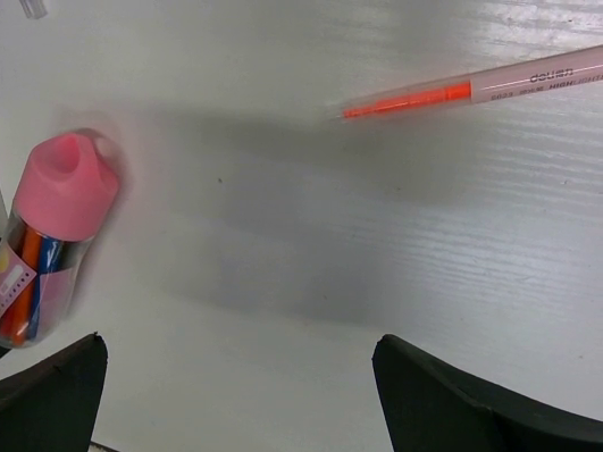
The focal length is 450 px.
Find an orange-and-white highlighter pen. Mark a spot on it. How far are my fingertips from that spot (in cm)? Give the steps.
Where the fingertips would meet: pixel (239, 343), depth ≈ 14.9 cm
Orange-and-white highlighter pen: pixel (578, 67), depth ≈ 14.3 cm
Ahead = object depth - fingertip depth = 14.3 - 14.9 = -0.6 cm
Right of the fingertips ≈ 11.0 cm
Down from the fingertips ≈ -9.0 cm
Straight-line distance = √(ahead² + right² + down²) = √((-0.6)² + 11.0² + (-9.0)²) = 14.2 cm
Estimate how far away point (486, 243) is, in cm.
18.4
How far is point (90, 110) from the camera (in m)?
0.216
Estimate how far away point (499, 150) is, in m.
0.166
